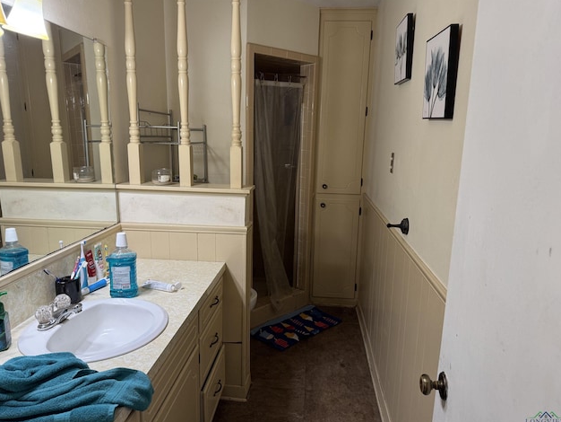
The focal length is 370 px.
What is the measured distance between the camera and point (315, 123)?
305 centimetres

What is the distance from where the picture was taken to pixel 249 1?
2450mm

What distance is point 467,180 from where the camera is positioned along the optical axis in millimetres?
735

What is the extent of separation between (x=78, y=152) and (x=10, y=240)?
50 cm

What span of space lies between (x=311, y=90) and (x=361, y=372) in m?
2.09

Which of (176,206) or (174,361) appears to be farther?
(176,206)

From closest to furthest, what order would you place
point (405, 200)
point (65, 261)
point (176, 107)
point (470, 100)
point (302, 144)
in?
point (470, 100) → point (65, 261) → point (405, 200) → point (176, 107) → point (302, 144)

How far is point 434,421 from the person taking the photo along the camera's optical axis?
88 cm

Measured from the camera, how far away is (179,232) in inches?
73.9

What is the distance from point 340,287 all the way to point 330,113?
150cm

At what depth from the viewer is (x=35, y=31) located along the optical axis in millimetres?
1251

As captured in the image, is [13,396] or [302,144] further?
[302,144]

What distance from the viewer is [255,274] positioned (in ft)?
11.3

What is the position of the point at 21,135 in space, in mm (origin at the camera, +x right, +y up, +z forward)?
(-852, 250, 1234)

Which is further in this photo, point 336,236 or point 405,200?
point 336,236

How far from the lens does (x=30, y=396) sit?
2.56 feet

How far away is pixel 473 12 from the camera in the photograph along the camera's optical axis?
3.52 ft

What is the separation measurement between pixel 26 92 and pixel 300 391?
6.60ft

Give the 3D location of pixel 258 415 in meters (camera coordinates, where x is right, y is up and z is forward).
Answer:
(-0.12, -1.10, 2.02)

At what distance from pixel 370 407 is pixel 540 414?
1.89m

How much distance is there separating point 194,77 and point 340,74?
116 cm

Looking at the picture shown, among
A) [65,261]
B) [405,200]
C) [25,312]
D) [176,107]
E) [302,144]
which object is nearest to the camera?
[25,312]

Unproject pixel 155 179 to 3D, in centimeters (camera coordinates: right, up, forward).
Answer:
(-65, 16, 193)
